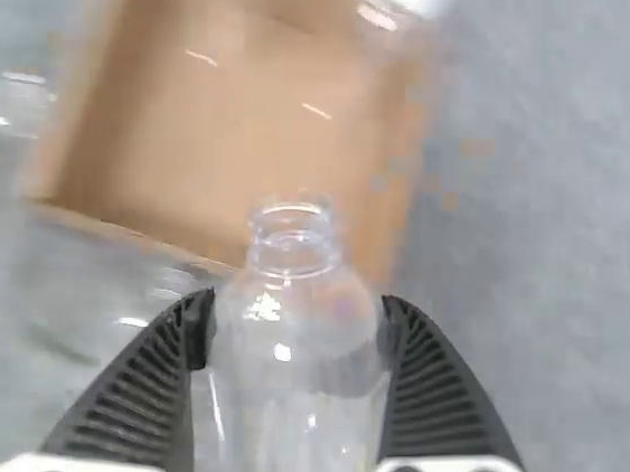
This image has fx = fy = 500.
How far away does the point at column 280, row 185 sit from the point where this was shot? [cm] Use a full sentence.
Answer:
The point at column 280, row 185 appears at a camera distance of 30.1 centimetres.
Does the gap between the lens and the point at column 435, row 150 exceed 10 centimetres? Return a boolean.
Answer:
true
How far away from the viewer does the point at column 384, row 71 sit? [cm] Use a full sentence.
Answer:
The distance from the camera to the point at column 384, row 71 is 32.4 centimetres.
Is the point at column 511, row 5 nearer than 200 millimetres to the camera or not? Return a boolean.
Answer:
false
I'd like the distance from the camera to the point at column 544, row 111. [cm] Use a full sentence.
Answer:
The point at column 544, row 111 sits 33.0 centimetres from the camera.
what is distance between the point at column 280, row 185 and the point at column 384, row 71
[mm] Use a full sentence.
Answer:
Going straight from the point at column 280, row 185 to the point at column 384, row 71 covers 103 millimetres.
